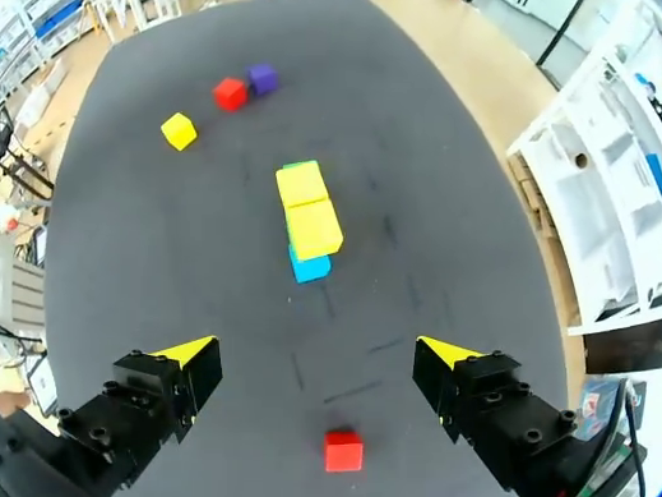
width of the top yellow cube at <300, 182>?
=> 30mm
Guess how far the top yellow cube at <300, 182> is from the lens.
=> 185mm
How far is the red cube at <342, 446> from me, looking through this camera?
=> 182mm
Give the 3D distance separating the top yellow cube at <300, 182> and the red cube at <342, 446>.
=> 216mm
